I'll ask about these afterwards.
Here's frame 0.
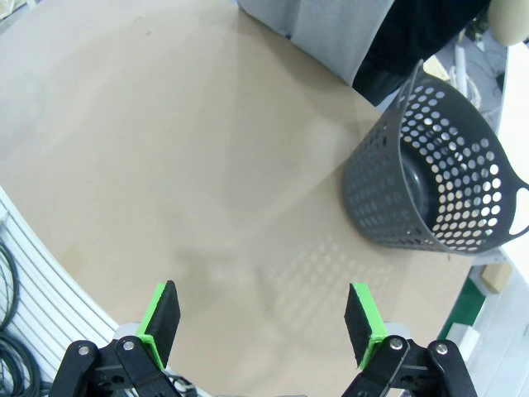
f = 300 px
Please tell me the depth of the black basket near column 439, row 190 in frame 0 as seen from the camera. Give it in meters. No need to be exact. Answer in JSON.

{"value_m": 0.49}

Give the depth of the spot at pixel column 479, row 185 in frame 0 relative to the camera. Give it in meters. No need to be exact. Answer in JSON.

{"value_m": 0.39}

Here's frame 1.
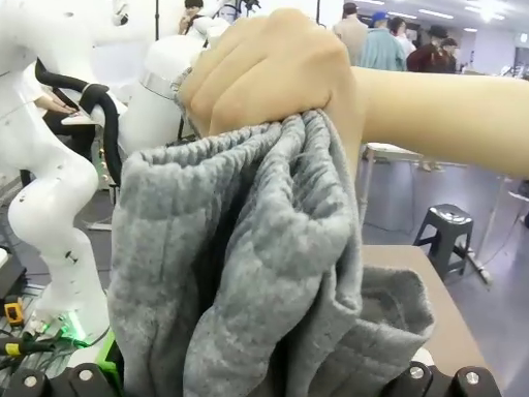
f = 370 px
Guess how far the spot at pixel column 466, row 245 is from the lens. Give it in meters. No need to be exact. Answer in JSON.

{"value_m": 2.24}

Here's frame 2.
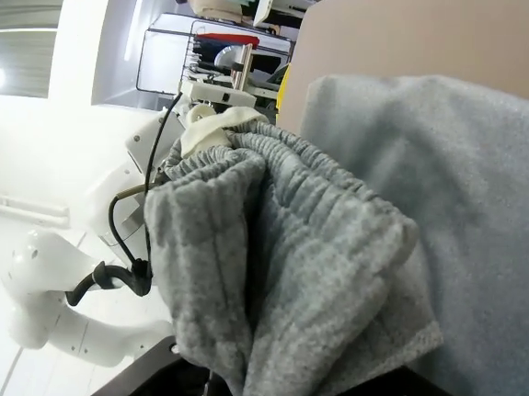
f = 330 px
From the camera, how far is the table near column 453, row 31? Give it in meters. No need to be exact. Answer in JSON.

{"value_m": 0.18}

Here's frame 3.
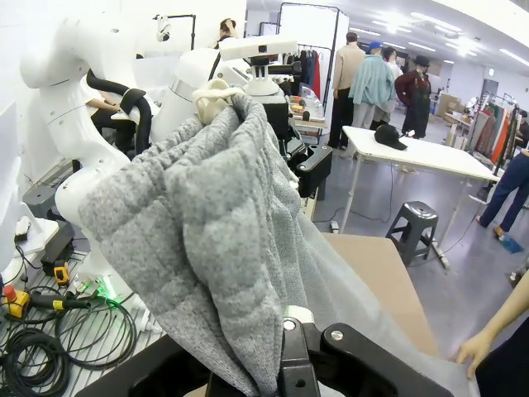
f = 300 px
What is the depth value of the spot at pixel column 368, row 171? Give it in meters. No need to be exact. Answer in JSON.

{"value_m": 3.80}

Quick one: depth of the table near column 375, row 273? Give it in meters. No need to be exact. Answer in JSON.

{"value_m": 0.78}

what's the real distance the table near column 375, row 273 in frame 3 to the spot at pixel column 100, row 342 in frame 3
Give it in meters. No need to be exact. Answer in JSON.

{"value_m": 0.77}

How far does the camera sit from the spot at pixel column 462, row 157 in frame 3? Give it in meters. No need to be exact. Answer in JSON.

{"value_m": 1.96}

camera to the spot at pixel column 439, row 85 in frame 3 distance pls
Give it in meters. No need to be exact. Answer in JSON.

{"value_m": 5.47}

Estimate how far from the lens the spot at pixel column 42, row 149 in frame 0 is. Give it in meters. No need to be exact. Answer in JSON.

{"value_m": 0.41}

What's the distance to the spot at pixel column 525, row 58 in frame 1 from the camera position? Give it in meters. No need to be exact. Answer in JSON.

{"value_m": 5.44}

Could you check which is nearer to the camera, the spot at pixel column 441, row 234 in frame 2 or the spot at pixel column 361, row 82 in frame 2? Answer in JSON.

{"value": "spot at pixel column 441, row 234 in frame 2"}

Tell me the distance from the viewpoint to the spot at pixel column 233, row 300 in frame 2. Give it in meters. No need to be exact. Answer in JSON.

{"value_m": 0.09}

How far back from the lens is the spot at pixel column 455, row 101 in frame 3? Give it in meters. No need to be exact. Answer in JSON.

{"value_m": 5.16}

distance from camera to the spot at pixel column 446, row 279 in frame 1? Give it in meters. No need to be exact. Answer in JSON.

{"value_m": 2.23}

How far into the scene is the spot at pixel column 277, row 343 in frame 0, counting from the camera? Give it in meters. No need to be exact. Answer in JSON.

{"value_m": 0.43}

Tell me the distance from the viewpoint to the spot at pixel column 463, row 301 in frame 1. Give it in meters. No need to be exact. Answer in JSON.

{"value_m": 2.02}

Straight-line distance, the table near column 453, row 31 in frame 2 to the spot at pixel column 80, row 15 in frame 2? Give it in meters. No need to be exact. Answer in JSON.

{"value_m": 4.26}

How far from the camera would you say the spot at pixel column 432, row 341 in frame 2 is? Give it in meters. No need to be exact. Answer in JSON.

{"value_m": 0.08}

